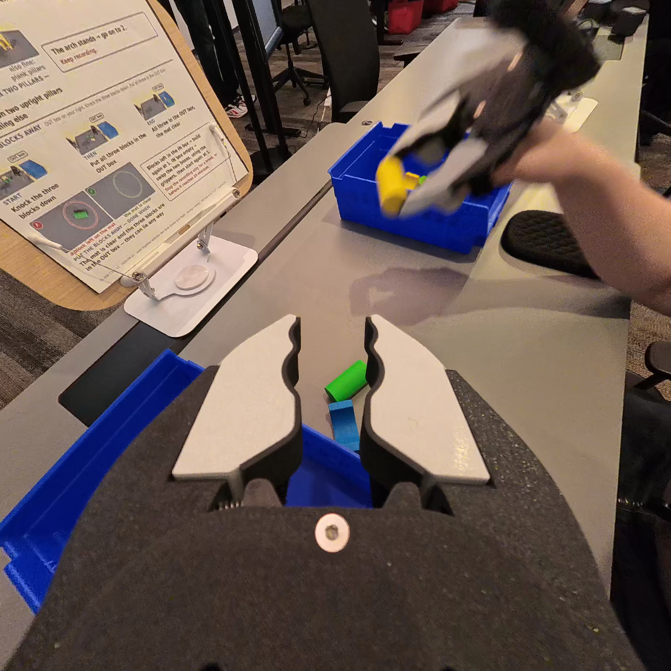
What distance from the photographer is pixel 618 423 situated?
33.4 cm

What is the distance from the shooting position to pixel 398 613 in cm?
4.1

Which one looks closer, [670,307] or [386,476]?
[386,476]

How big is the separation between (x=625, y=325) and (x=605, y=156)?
25.0cm

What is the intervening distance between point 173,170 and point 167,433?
0.423 meters

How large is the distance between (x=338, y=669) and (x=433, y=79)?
1.420 metres

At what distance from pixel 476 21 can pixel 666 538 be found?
199.6 cm

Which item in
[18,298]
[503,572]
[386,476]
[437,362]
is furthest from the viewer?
[18,298]

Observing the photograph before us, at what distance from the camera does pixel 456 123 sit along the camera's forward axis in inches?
11.41

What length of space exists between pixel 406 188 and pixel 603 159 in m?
0.192

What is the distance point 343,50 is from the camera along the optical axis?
1.160 metres

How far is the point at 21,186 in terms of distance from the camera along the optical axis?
0.275m

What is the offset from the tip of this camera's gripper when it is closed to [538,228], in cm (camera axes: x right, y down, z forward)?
(35.6, -18.0, 34.8)

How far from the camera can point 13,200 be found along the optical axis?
0.895 feet

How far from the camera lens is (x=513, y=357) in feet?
1.284

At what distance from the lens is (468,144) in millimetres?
266

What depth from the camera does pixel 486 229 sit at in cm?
44.2

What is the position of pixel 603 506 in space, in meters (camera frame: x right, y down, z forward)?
(0.279, 0.179, 0.294)

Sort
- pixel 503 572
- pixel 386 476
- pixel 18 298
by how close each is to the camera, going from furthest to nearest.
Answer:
pixel 18 298, pixel 386 476, pixel 503 572

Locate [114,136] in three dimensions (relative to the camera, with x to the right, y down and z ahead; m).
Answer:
(-0.253, -0.228, 0.322)

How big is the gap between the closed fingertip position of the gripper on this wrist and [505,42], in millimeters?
1683

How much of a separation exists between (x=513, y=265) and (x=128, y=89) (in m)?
0.587

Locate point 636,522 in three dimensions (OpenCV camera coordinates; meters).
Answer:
(0.400, 0.249, 0.374)

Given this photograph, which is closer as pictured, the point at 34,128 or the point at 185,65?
the point at 34,128

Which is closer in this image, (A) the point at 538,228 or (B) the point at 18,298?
(A) the point at 538,228

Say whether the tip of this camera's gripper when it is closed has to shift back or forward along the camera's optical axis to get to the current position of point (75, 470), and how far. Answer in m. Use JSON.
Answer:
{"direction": "forward", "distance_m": 0.140}

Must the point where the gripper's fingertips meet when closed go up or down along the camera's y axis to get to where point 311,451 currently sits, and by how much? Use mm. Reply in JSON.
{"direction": "down", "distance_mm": 137}
